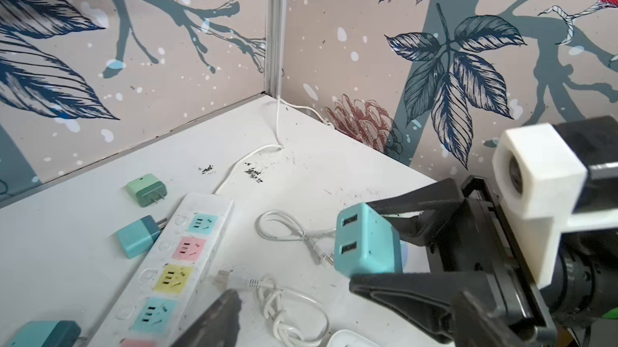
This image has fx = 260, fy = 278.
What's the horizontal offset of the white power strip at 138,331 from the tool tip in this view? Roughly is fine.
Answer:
Left: 0.23 metres.
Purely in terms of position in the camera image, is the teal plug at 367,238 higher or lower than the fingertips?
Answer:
Higher.
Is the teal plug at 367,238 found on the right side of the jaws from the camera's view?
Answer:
Yes.
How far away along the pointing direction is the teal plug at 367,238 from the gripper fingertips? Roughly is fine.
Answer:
0.06 metres.
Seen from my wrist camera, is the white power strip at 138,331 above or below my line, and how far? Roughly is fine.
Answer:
Down: 0.21 metres.
